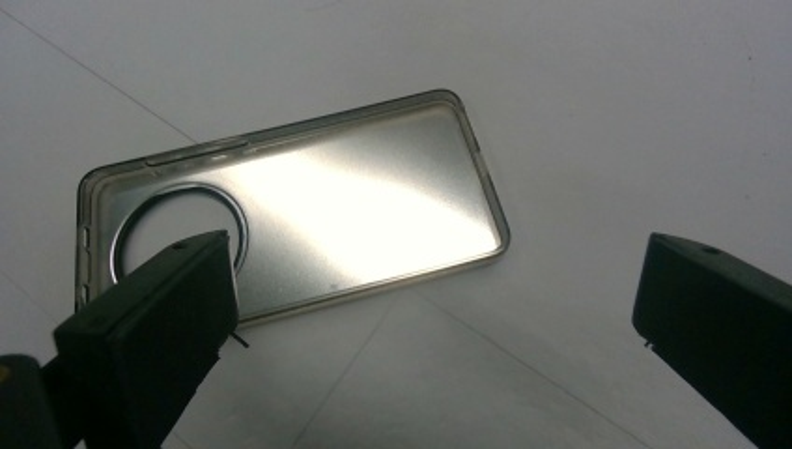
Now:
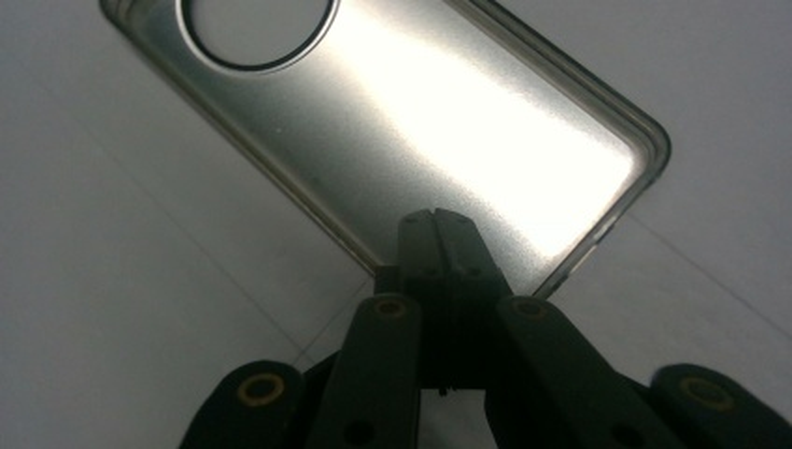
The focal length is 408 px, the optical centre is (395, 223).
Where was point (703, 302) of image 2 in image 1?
[566, 413]
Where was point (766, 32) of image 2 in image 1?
[569, 211]
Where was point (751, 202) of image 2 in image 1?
[584, 331]
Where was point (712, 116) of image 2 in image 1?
[548, 270]
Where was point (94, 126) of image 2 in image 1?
[63, 314]
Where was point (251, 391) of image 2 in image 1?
on the gripper
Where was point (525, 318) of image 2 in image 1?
on the gripper
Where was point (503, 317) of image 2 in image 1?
on the gripper
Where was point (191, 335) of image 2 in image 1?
out of view
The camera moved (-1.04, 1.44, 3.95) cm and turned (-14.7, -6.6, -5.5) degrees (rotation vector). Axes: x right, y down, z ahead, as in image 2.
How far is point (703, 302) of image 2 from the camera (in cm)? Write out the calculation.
In image 1: (566, 413)
Lens distortion: small
With the camera's turn undone = (566, 413) rotated by (14.7, 6.6, 5.5) degrees = (593, 320)
Disparity in x = 593 - 703 = -110 px
Pixels from centre = 593 - 395 = 198 px
Depth = (focal length · move right - pixels from centre · move ahead) / disparity = (408 · (-1.04) - 198 · 3.95) / (-110) = (-424.32 - 782.1) / (-110) = -1206.42 / (-110) = 11.0 cm
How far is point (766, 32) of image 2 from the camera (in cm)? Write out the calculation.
In image 1: (569, 211)
Lens distortion: small
With the camera's turn undone = (569, 211) rotated by (14.7, 6.6, 5.5) degrees = (642, 120)
Disparity in x = 642 - 766 = -124 px
Pixels from centre = 642 - 395 = 247 px
Depth = (focal length · move right - pixels from centre · move ahead) / disparity = (408 · (-1.04) - 247 · 3.95) / (-124) = (-424.32 - 975.65) / (-124) = -1399.97 / (-124) = 11.3 cm
